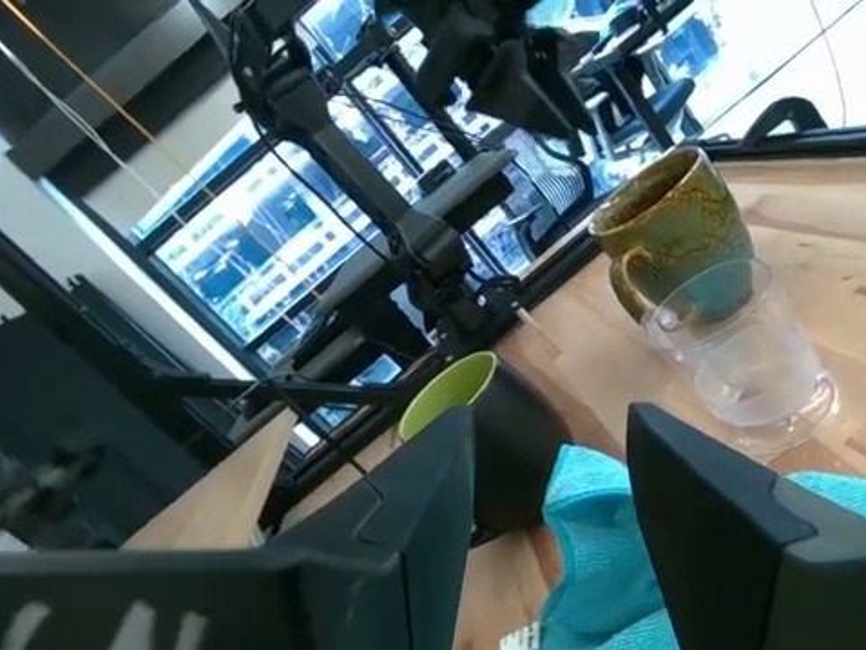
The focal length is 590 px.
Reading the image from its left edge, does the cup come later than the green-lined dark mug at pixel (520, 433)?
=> yes
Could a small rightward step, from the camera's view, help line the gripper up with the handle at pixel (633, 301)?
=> yes
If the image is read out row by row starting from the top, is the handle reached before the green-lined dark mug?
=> yes
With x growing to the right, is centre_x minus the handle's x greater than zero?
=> no
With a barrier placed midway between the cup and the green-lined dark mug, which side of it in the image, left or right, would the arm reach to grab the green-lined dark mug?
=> left
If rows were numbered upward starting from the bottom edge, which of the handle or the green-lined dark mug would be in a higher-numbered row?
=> the handle
